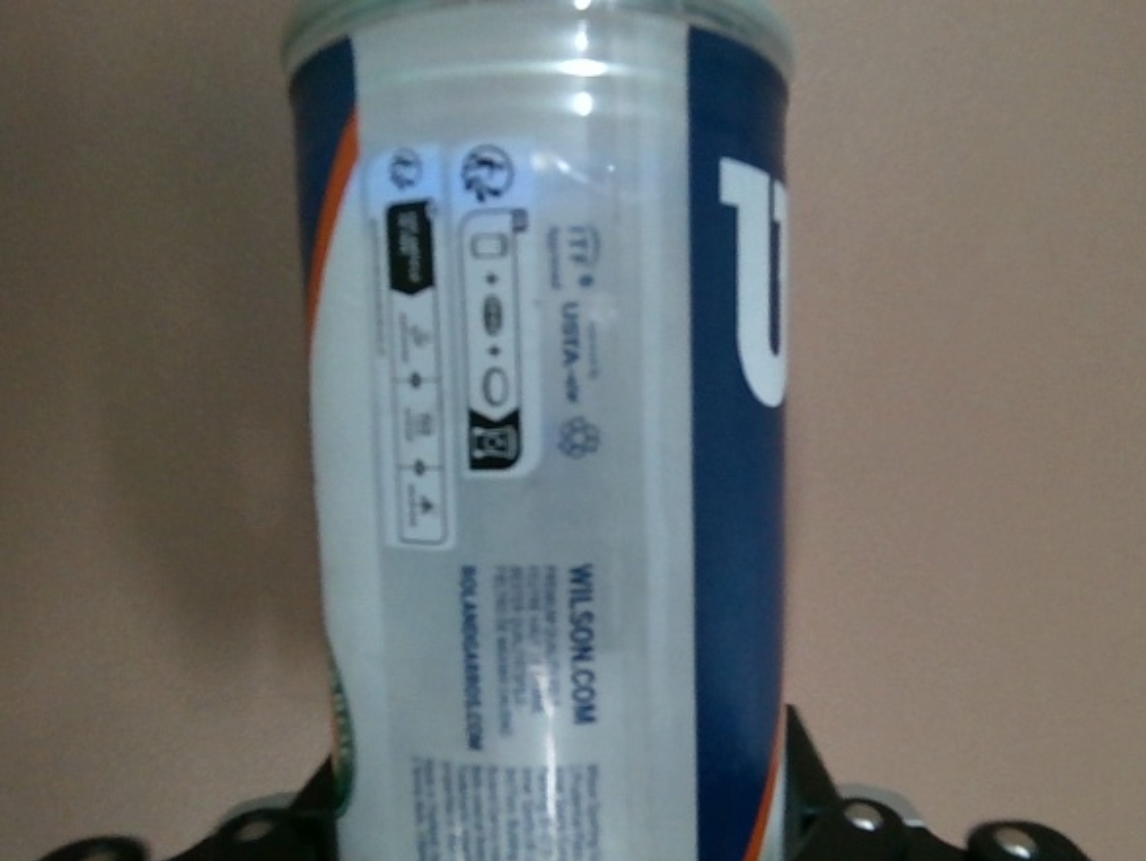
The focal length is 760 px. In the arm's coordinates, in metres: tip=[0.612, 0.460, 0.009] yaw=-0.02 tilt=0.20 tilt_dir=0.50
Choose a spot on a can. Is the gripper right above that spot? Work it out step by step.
Can: at (550, 392)
Going straight down, the gripper lands at: (569, 712)
Gap right in the picture ≈ -0.010 m
Gap up in the picture ≈ 0.071 m
Picture right, in the arm's axes = (cos(yaw), sin(yaw)) = (cos(-0.02), sin(-0.02)) = (1.000, -0.020)
Picture up, in the arm's axes = (-sin(yaw), cos(yaw)) = (0.020, 1.000)
Move = gap right × picture right + gap up × picture up = -0.010 × (1.000, -0.020) + 0.071 × (0.020, 1.000) = (-0.009, 0.071) m
Target = tip + move = (0.612, 0.460) + (-0.009, 0.071) = (0.603, 0.531) m
Length of the move = √((-0.009)² + 0.071²) = 0.072 m
Lined up (within 0.02 m)? 0.072 ≥ 0.02, so no
